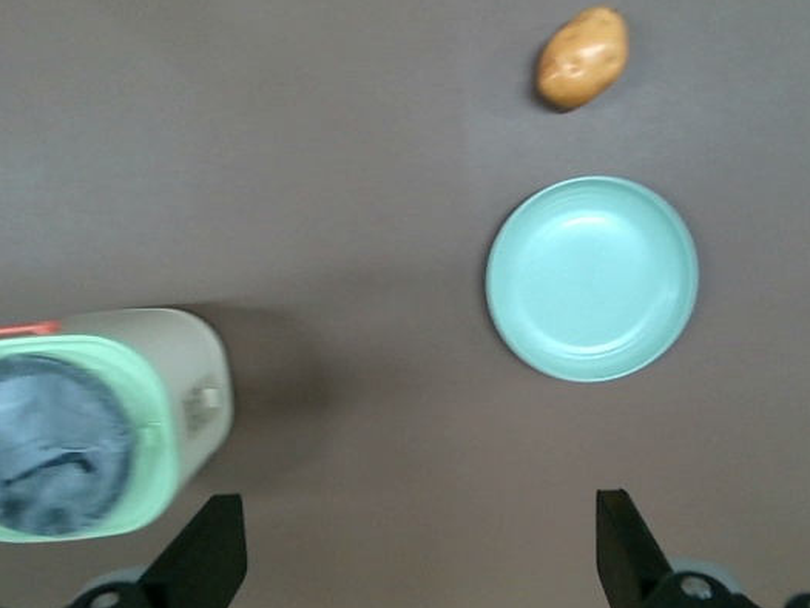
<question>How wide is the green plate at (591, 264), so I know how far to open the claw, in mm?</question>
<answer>205 millimeters</answer>
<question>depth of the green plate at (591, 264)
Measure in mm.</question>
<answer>583 millimeters</answer>
